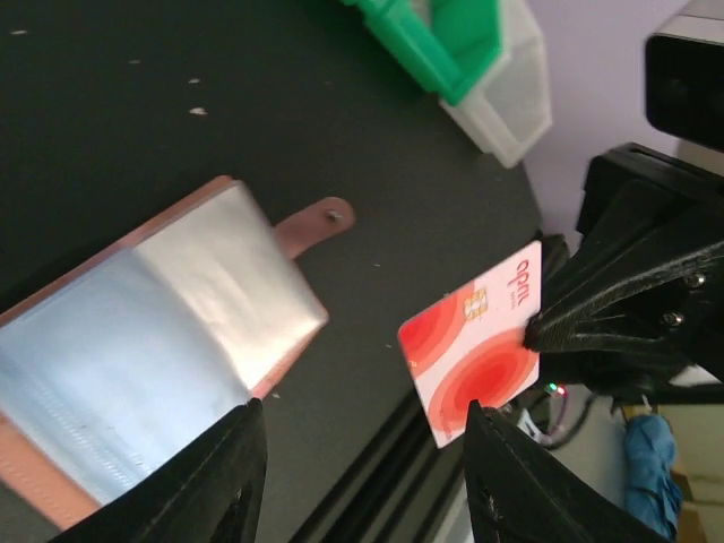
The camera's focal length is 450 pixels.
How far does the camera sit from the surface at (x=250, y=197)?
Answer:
About 0.256 m.
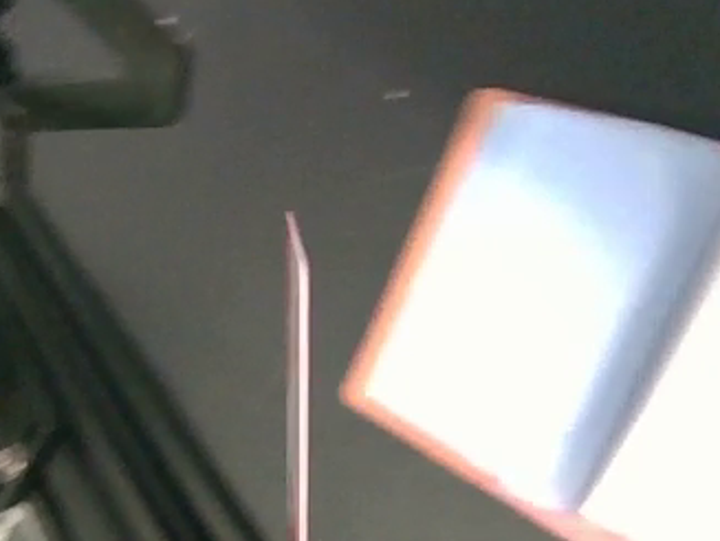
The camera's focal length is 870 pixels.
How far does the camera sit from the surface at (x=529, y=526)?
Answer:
About 0.226 m.
